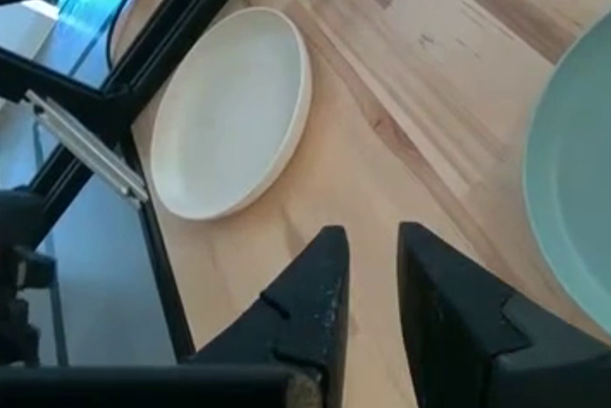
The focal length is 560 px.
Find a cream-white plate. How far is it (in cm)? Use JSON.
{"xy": [234, 102], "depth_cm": 49.1}
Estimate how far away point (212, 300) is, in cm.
42.8
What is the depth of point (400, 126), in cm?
36.3
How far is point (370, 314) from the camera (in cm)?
33.2
